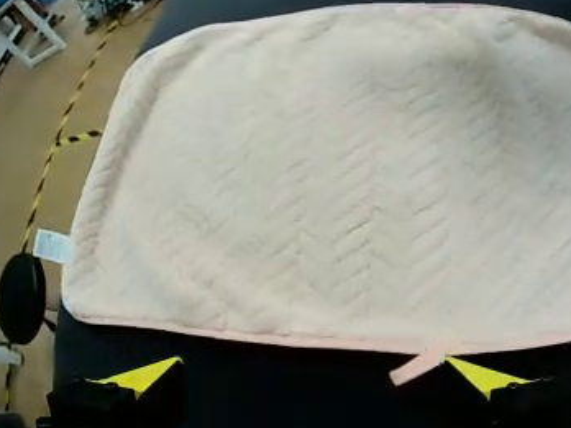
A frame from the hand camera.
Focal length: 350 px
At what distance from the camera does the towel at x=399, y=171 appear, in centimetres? Around 24.9cm
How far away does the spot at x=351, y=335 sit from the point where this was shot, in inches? Around 8.5in
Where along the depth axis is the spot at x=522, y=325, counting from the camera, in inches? Around 7.3in
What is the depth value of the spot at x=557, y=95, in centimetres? Around 23.3cm
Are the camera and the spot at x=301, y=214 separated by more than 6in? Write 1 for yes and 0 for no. 1
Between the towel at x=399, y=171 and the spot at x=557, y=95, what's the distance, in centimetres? Around 18.0cm
